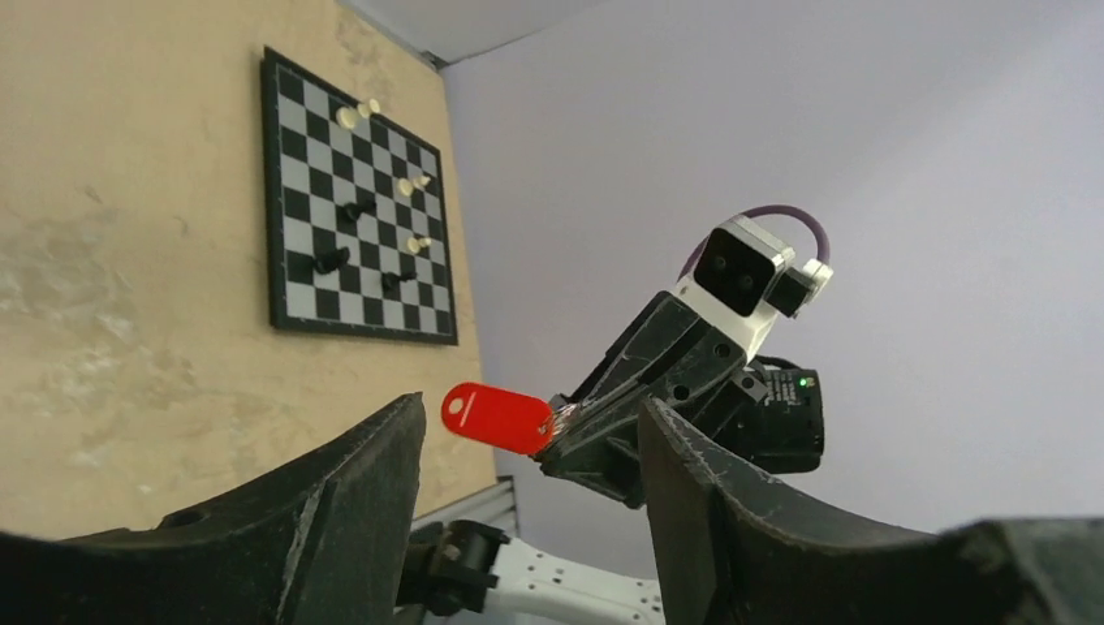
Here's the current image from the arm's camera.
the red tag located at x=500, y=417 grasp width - 2 cm
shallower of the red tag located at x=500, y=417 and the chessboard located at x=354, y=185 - the red tag
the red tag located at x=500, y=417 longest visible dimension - 4 cm
